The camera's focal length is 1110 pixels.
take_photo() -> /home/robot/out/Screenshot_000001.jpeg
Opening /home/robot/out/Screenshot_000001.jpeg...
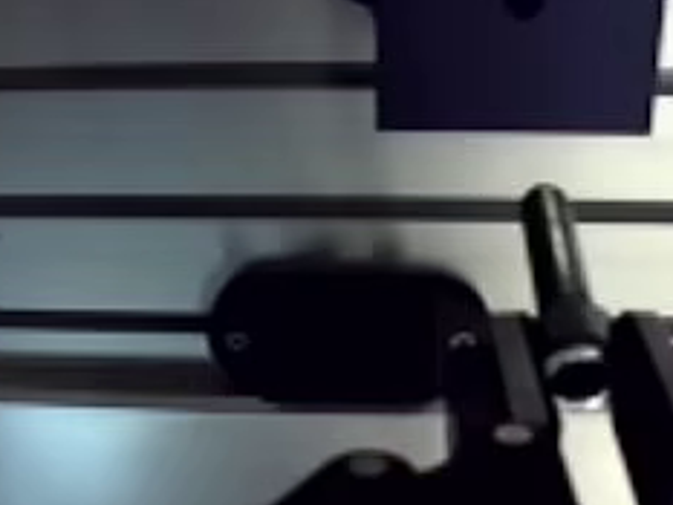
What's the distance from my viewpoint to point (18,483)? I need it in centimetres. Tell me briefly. 44.8 centimetres or so.
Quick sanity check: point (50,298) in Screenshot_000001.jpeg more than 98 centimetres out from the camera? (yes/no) no
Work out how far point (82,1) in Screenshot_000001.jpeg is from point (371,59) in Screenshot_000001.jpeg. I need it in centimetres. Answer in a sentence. The distance is about 9.7 centimetres.
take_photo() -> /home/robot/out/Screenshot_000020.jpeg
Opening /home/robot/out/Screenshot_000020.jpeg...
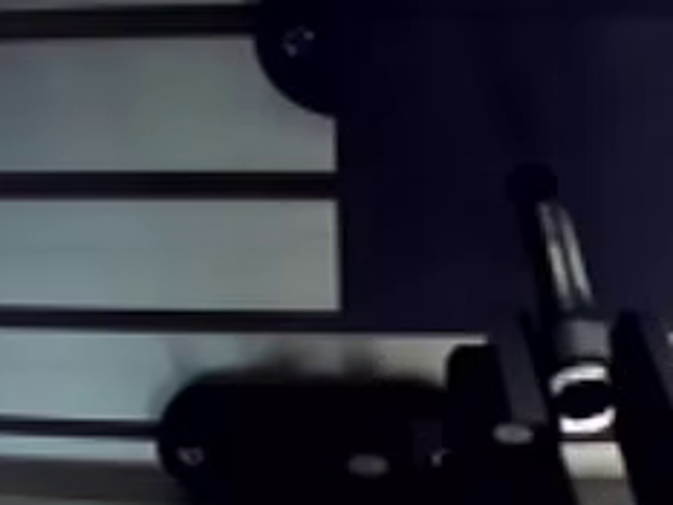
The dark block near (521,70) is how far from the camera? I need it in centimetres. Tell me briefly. 19.6 centimetres, roughly.
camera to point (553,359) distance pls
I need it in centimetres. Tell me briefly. 17.2 centimetres from the camera.
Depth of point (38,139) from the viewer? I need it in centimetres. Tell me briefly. About 29.2 centimetres.
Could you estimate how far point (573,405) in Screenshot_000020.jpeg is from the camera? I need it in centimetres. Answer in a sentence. I'd say 16.9 centimetres.
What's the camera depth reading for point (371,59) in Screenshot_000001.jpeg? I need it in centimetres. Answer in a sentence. The depth is 35.7 centimetres.
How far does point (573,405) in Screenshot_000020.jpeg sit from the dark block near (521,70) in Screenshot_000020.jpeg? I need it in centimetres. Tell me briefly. Somewhere around 6.3 centimetres.
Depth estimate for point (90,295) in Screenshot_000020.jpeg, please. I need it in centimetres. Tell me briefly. About 32.7 centimetres.
